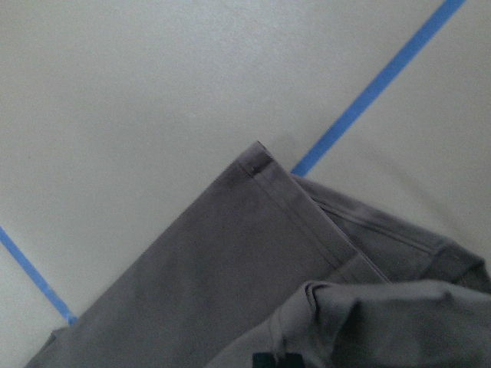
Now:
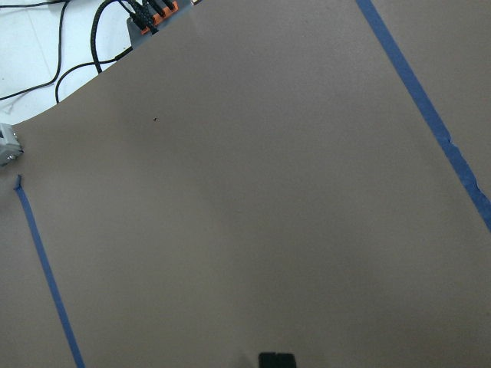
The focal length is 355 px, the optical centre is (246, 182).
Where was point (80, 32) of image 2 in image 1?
out of view
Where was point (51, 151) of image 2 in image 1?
out of view
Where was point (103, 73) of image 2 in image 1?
out of view
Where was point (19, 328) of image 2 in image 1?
out of view
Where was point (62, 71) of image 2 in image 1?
out of view
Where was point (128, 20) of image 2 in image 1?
out of view
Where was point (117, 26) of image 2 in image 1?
out of view
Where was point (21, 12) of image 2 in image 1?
out of view
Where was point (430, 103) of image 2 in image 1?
out of view
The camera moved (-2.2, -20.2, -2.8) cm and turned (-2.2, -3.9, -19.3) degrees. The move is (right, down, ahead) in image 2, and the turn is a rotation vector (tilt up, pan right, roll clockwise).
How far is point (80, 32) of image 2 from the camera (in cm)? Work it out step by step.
Match in image 1: out of view, so can't triangulate
Depth by eye ≈ 51.9 cm
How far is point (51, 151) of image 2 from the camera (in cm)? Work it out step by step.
Match in image 1: out of view, so can't triangulate
Depth by eye ≈ 38.8 cm
